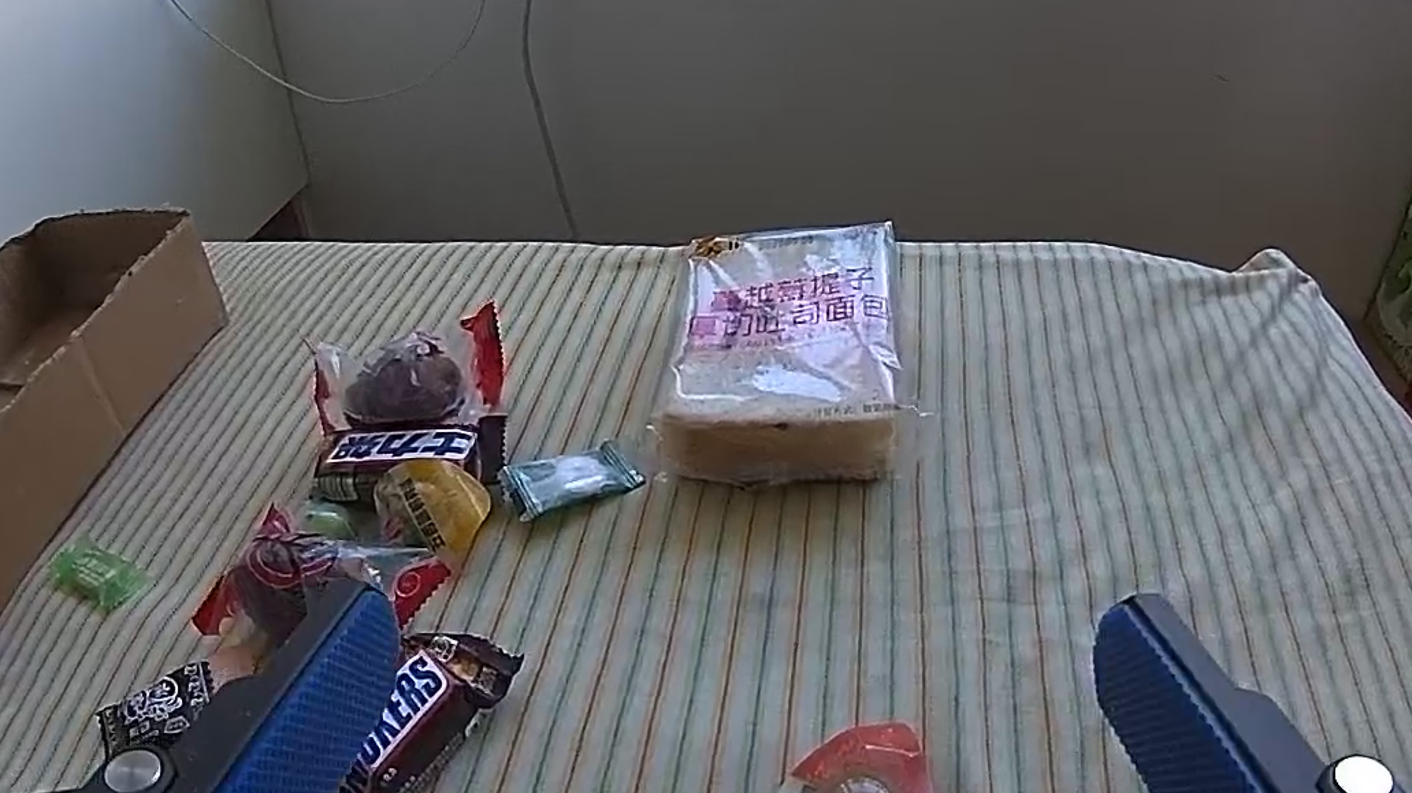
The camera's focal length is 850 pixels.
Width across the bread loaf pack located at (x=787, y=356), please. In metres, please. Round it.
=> The bread loaf pack located at (x=787, y=356) has a width of 0.08 metres.
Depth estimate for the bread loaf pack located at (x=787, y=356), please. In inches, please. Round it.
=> The bread loaf pack located at (x=787, y=356) lies at roughly 12 inches from the camera.
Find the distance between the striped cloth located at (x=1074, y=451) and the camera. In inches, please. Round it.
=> The distance between the lens and the striped cloth located at (x=1074, y=451) is 12 inches.
